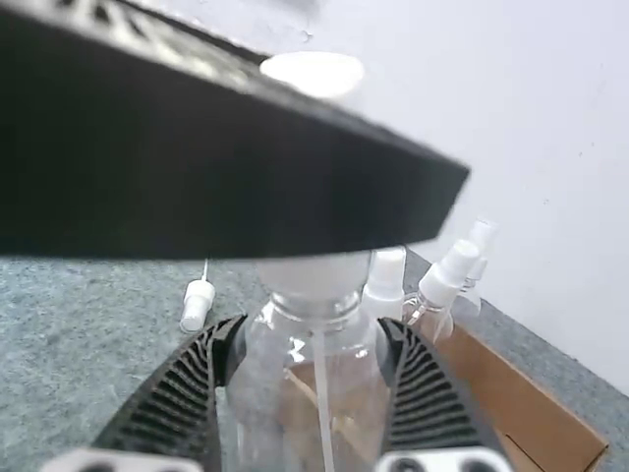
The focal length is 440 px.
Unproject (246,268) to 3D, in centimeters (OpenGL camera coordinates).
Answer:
(-7.6, -3.2, -43.4)

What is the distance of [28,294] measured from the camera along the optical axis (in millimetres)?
335

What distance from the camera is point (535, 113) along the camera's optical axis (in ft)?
1.427

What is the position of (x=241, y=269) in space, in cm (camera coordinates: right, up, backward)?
(-8.0, -3.2, -43.0)

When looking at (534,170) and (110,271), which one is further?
(534,170)

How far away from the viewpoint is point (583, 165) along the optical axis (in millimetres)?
416

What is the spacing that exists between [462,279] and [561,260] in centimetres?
23.8

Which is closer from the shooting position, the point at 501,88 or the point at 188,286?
the point at 188,286

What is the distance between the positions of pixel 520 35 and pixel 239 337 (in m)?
0.440

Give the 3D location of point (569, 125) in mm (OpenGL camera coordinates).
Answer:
(230, 104, -416)

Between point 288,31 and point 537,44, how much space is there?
0.348 m

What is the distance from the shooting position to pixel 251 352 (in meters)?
0.107

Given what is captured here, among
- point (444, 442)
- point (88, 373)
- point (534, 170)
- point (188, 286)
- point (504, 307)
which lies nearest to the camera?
point (444, 442)

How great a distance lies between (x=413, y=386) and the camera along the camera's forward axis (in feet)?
0.313

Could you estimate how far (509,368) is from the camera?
324mm

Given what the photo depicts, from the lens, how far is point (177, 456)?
2.97 inches

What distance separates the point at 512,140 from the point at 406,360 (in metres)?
0.411

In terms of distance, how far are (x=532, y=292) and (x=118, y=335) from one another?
0.400 meters

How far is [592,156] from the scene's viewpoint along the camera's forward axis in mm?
409

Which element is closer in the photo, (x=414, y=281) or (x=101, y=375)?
(x=101, y=375)

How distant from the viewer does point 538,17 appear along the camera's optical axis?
416mm

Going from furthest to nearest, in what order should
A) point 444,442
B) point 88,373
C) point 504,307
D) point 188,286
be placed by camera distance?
point 504,307, point 188,286, point 88,373, point 444,442

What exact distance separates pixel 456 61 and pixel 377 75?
0.340ft
